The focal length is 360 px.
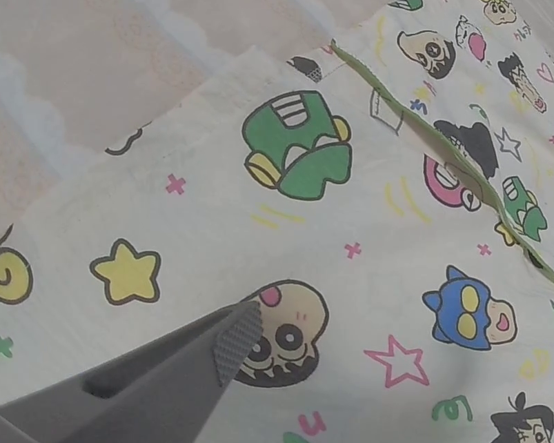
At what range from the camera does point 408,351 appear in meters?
0.14

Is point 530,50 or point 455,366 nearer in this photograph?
point 455,366

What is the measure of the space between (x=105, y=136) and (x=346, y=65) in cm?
12.5

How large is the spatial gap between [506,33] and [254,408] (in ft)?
1.14

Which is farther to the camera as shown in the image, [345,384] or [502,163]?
[502,163]

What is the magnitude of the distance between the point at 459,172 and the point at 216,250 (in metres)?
0.13

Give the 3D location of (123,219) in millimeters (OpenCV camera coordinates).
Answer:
(-55, 1, 133)

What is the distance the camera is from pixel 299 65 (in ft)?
0.58

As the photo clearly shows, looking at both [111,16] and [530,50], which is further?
[530,50]

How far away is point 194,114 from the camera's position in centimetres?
15.5

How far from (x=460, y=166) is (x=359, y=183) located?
0.07m

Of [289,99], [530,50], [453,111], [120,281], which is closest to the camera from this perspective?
[120,281]

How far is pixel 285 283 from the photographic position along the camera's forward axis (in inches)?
5.50

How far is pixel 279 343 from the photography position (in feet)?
0.44

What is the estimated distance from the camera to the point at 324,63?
180 millimetres

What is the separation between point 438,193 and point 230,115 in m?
0.11

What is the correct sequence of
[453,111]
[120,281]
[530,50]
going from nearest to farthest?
[120,281] → [453,111] → [530,50]

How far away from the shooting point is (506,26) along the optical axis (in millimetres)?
258

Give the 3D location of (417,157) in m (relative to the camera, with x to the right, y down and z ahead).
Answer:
(0.069, -0.031, 0.169)

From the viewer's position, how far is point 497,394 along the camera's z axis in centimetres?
14.3

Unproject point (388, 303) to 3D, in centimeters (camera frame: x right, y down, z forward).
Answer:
(4.4, 3.6, 14.8)

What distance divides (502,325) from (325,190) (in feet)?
0.38

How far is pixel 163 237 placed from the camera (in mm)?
134
